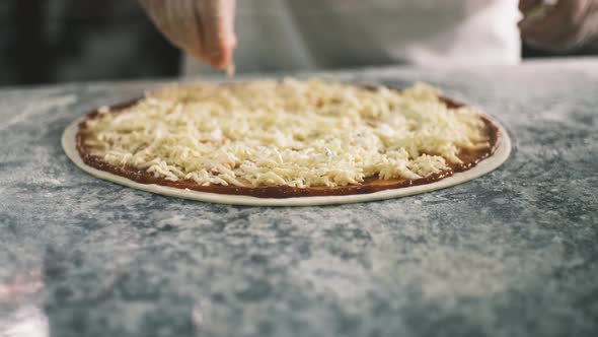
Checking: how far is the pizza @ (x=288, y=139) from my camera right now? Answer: Roughly 65.8 centimeters from the viewpoint.
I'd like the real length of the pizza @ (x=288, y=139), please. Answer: About 30.9 centimeters.
